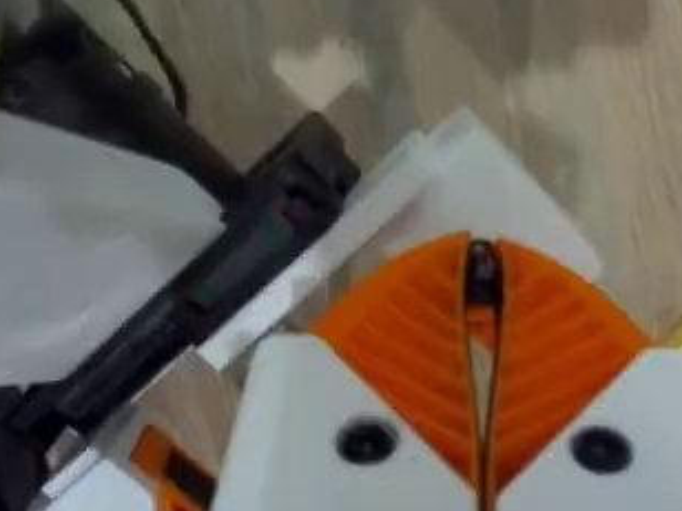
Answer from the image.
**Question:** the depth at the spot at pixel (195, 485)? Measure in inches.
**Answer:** 9.9

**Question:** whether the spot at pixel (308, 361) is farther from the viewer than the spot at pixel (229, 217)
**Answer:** no

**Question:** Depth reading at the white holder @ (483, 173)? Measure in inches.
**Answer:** 7.7

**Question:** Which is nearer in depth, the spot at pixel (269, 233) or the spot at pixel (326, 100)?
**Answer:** spot at pixel (269, 233)

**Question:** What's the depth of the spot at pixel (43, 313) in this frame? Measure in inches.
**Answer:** 6.7

